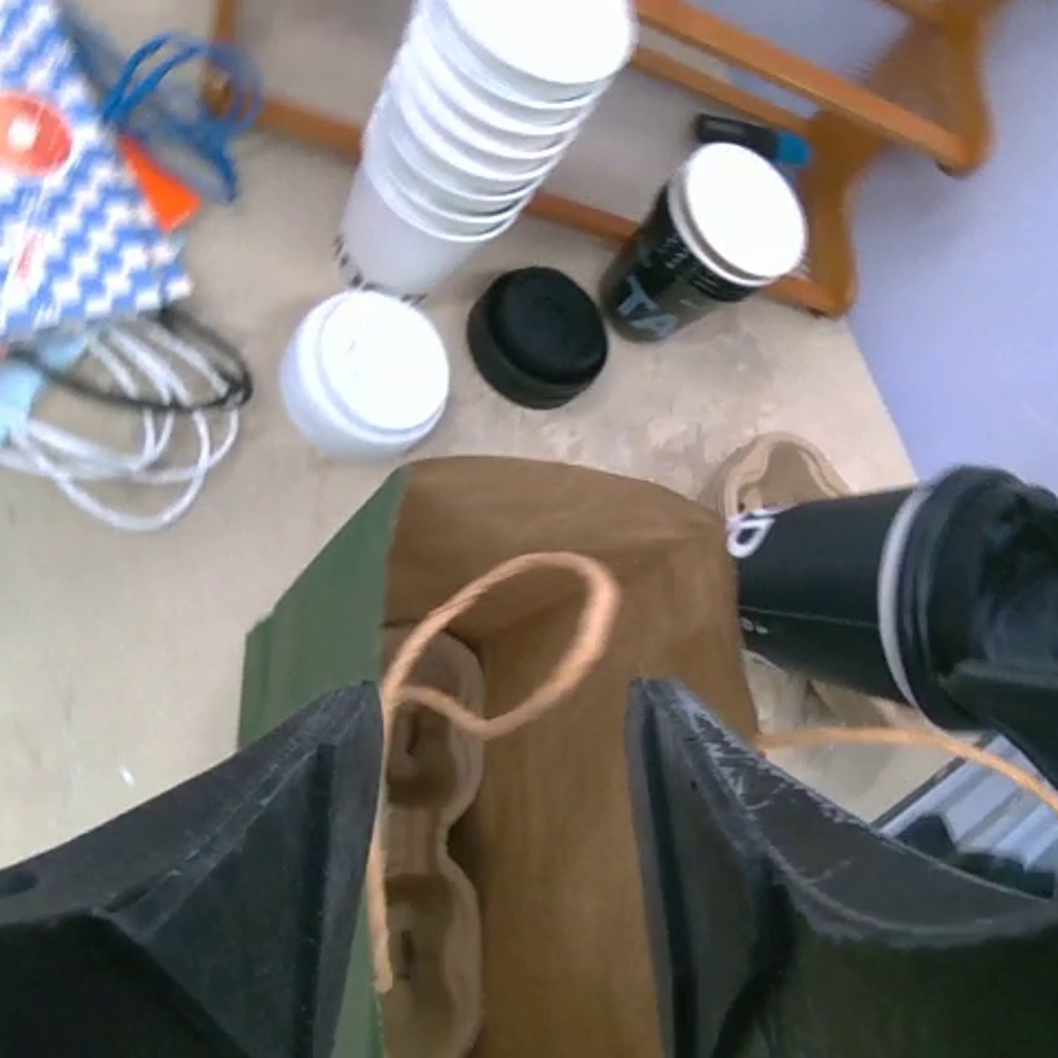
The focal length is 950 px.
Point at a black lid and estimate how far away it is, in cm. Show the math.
Location: (532, 331)
Edges: (487, 288), (585, 386)
Apparent size = sqrt((585 - 487)**2 + (386 - 288)**2) = 139 px
Actual size ~ 8.5 cm
Depth = focal length * actual size / apparent size = 950 * 8.5 / 139 = 58.1 cm
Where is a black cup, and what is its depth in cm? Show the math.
Location: (902, 583)
Edges: (886, 492), (935, 721)
Apparent size = sqrt((935 - 886)**2 + (721 - 492)**2) = 234 px
Actual size ~ 7.6 cm
Depth = focal length * actual size / apparent size = 950 * 7.6 / 234 = 30.9 cm
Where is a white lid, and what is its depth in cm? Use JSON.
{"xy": [746, 219], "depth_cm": 56.6}
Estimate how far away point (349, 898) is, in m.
0.123
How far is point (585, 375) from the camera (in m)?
0.596
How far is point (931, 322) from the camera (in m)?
0.761
